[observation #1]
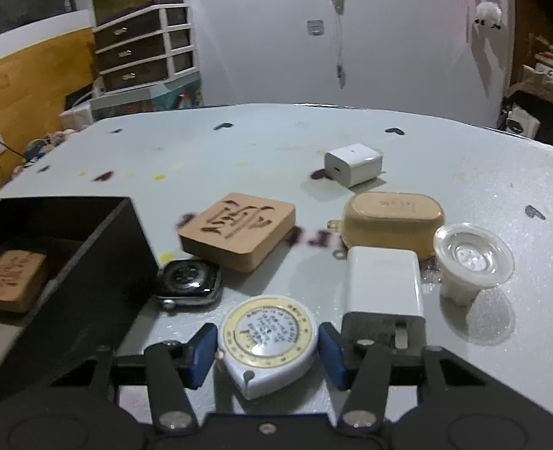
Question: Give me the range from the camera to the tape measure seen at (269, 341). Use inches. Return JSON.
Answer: {"estimate_in": 4.9}

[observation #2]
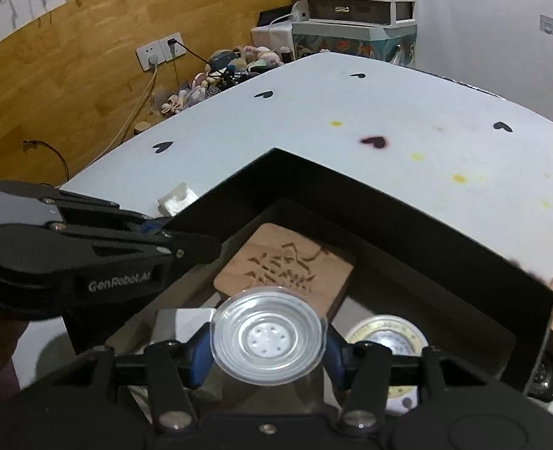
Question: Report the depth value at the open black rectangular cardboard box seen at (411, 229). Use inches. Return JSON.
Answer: {"estimate_in": 6.3}

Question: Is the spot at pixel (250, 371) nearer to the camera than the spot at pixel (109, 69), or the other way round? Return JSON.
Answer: {"estimate": "spot at pixel (250, 371)"}

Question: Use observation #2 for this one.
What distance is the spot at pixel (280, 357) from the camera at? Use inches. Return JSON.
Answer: {"estimate_in": 4.4}

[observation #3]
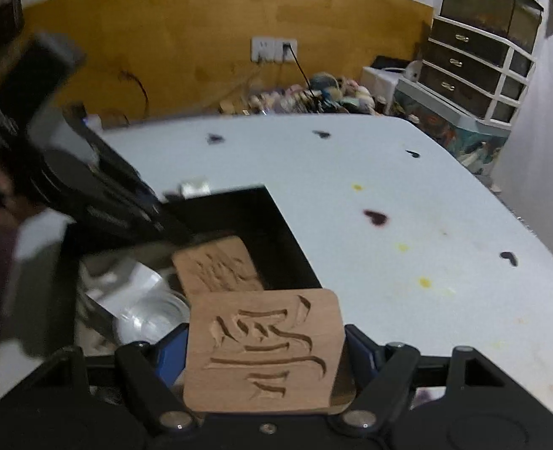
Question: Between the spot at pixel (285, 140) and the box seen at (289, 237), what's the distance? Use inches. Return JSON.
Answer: {"estimate_in": 11.7}

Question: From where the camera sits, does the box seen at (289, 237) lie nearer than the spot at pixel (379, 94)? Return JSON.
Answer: {"estimate": true}

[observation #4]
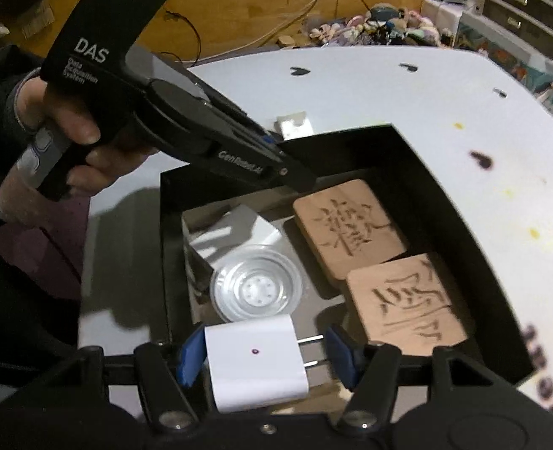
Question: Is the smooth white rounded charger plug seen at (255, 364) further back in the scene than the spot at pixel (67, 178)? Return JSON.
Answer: {"estimate": false}

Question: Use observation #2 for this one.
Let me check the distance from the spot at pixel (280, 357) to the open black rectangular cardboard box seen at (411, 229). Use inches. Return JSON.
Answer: {"estimate_in": 3.9}

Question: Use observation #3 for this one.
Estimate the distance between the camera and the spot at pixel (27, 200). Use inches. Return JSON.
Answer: {"estimate_in": 6.3}

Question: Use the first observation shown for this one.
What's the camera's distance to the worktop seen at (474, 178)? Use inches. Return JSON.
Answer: {"estimate_in": 11.7}

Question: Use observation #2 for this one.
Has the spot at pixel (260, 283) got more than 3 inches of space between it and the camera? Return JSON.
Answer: {"estimate": true}

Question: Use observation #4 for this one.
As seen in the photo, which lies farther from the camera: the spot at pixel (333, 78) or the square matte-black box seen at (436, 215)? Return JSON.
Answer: {"estimate": "spot at pixel (333, 78)"}

